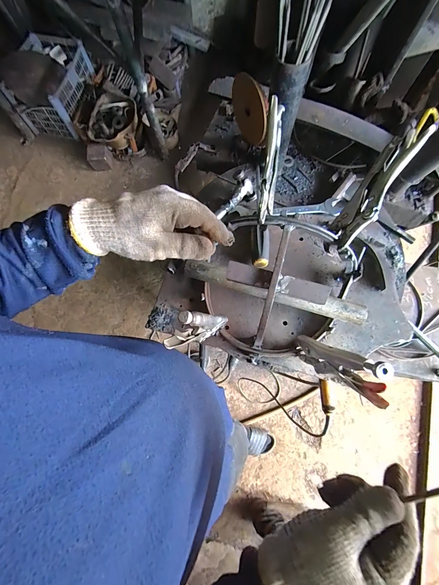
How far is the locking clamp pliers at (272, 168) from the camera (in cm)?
38.6
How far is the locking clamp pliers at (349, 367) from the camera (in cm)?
33.3
